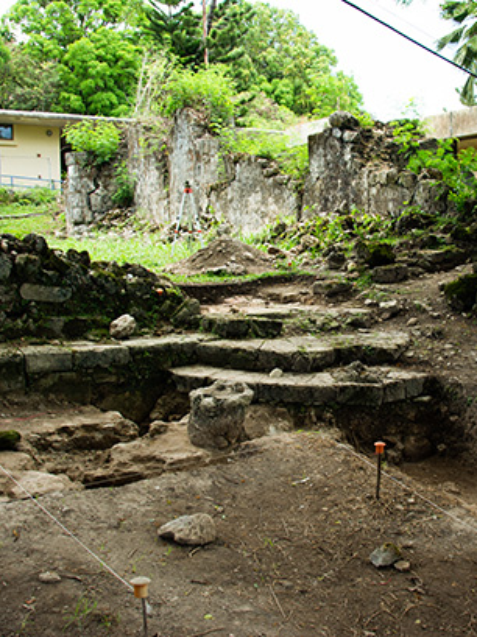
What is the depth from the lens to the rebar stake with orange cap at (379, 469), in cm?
383.5
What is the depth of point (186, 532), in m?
3.168
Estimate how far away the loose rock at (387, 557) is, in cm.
321.7
